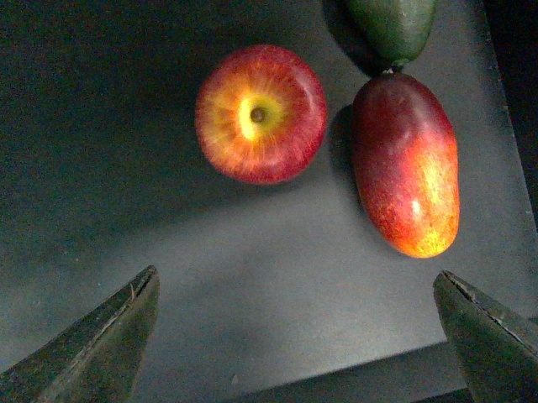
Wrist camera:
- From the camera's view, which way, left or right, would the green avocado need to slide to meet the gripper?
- left
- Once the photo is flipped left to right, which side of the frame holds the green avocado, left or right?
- left
